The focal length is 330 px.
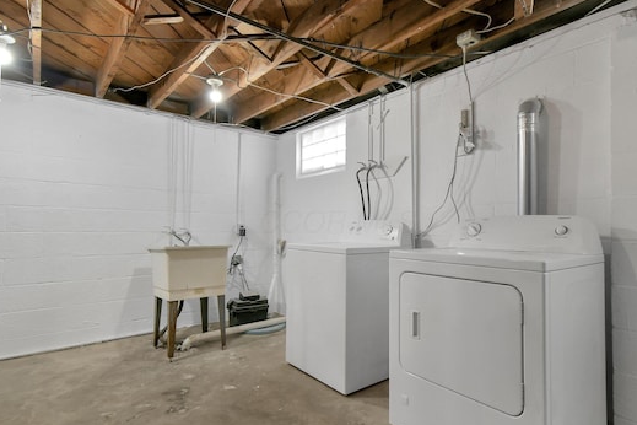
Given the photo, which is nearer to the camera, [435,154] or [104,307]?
[435,154]

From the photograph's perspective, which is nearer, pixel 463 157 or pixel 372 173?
pixel 463 157

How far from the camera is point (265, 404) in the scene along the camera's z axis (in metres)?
1.93

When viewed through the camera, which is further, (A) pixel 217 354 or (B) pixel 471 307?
(A) pixel 217 354

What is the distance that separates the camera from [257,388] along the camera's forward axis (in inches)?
83.7

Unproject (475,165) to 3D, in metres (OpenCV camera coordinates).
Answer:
(1.04, -0.31, 2.15)

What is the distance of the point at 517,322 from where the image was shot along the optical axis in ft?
3.88

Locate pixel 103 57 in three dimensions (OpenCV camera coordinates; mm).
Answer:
(-1681, -1221, 2765)

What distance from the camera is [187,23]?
222 cm

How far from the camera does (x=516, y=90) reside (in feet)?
6.43

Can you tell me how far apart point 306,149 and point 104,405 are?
2777mm

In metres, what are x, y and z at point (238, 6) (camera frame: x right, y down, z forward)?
(-0.42, -1.10, 1.84)

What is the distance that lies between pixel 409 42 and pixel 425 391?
2292mm

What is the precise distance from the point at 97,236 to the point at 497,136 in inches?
131

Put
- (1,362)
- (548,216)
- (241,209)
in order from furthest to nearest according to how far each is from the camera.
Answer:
(241,209) → (1,362) → (548,216)

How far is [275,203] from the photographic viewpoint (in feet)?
13.1

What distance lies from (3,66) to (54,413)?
266 centimetres

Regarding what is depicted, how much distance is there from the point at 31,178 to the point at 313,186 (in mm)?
2377

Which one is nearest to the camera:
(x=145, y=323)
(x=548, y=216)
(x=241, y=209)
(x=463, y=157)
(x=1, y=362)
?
(x=548, y=216)

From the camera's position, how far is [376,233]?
2558mm

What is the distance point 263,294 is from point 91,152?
221cm

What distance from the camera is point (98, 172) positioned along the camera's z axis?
312 cm

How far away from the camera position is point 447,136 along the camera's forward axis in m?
2.32
